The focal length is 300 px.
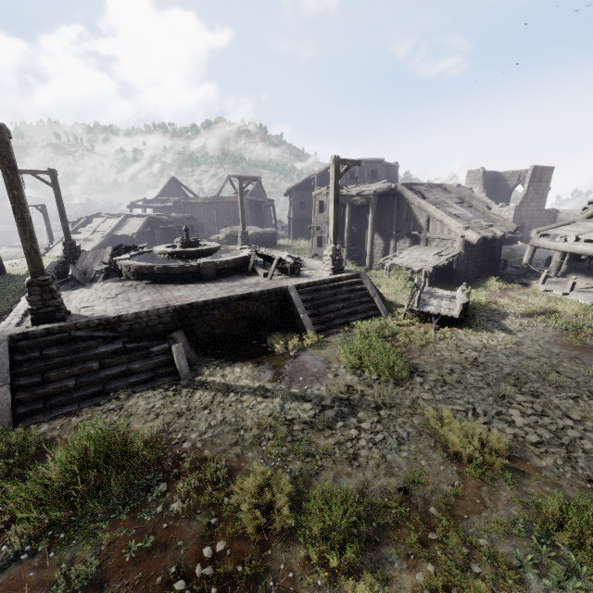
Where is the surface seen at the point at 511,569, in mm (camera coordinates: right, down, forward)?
(2776, 3516, 3820)

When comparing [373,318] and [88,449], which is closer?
[88,449]

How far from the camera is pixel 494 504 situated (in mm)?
4625

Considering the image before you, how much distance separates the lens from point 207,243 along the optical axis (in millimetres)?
15430

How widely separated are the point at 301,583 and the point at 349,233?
19921 mm

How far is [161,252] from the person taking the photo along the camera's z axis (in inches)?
519

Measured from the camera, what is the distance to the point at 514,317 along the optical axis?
12000 mm

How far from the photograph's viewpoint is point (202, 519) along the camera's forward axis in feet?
14.5

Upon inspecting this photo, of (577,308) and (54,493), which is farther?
(577,308)

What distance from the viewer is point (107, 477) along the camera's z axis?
4914 mm

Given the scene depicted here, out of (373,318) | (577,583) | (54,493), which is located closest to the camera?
(577,583)

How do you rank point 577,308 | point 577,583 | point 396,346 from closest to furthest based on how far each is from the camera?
point 577,583 < point 396,346 < point 577,308

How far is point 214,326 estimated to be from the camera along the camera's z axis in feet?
32.1

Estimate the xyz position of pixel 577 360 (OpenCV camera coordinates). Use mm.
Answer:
(8291, 1899, 8742)

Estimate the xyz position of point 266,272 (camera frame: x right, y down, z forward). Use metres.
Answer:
(-1.28, -1.00, 12.59)

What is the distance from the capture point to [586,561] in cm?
376

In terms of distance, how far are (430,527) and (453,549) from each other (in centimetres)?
35

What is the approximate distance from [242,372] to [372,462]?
4238 millimetres

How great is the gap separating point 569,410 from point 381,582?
5923 mm

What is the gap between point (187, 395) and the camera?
732 cm

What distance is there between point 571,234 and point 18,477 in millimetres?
21181

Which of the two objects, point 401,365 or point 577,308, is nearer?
point 401,365

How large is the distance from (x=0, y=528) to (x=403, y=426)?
6899 mm
